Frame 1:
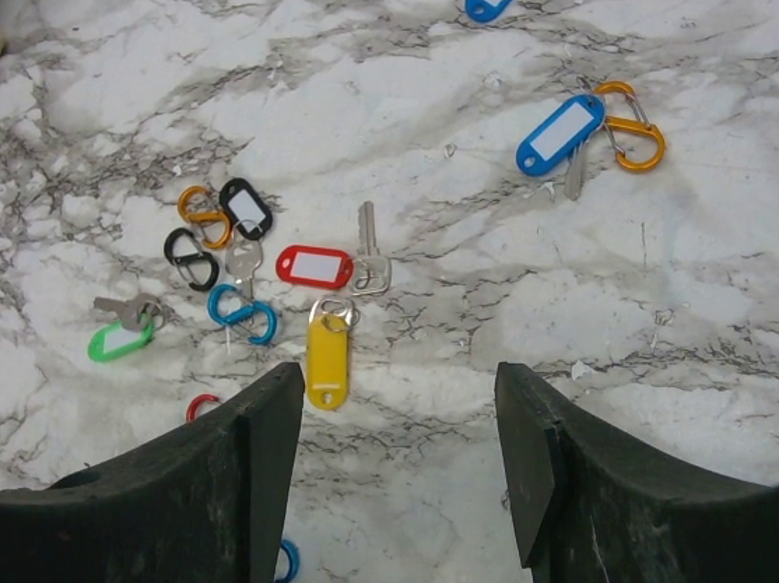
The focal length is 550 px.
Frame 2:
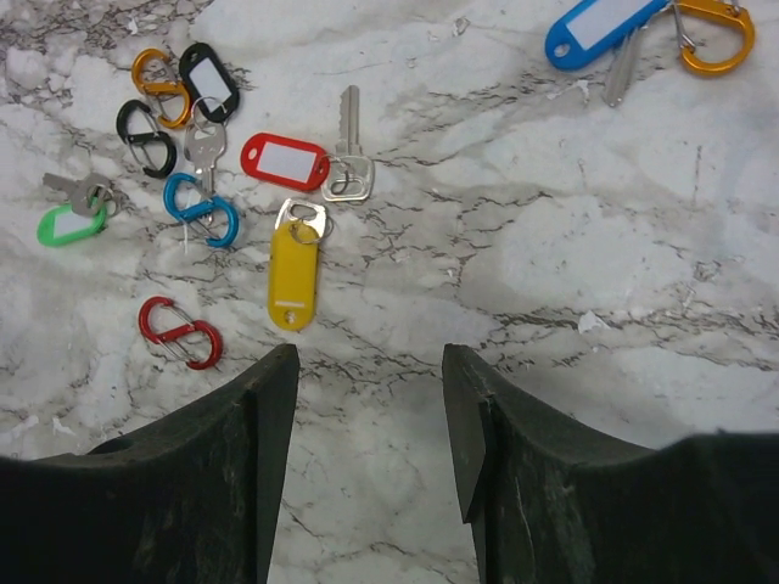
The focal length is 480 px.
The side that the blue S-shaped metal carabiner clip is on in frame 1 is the left.
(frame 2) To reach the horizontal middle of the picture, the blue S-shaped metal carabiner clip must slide right.
